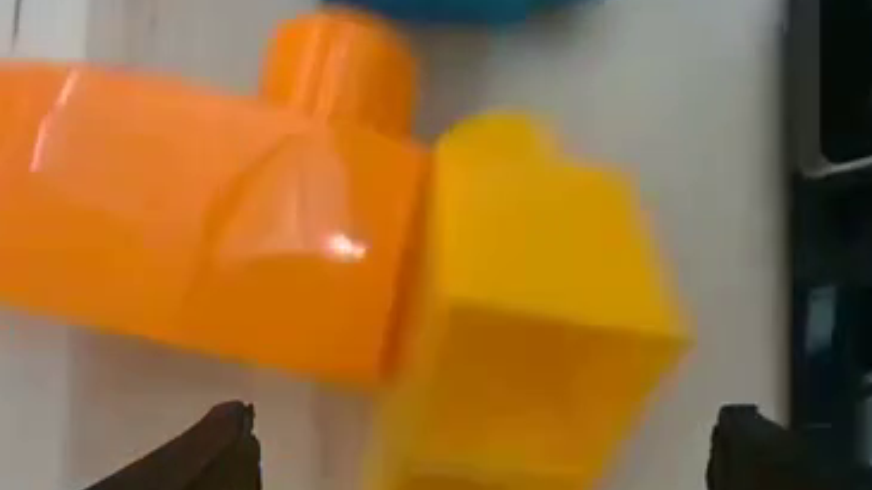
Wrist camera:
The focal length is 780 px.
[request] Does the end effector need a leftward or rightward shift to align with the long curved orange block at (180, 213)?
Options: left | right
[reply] left
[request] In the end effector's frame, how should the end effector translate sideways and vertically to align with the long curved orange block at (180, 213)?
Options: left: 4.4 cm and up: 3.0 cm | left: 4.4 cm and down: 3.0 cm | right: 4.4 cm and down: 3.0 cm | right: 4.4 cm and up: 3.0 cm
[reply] left: 4.4 cm and up: 3.0 cm
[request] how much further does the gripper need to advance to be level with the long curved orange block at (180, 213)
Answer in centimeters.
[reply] 1.0 cm
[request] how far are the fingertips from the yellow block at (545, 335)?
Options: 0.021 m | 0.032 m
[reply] 0.021 m
